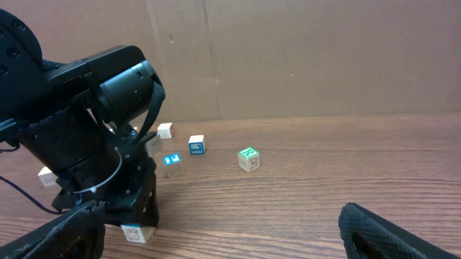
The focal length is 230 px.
The left/right gap between the gripper fingers and the wooden cube at (138, 234) measures 11.5 cm to the left.
To reach the blue-faced cube at (197, 144), the hand has to go left.
In the tool frame, the up-or-down offset from the tool line to the wooden cube at (138, 234) is 17.4 cm down.
The forward distance from the fingertips along the gripper's pointing direction to the green-faced cube at (248, 155) is 28.8 cm.
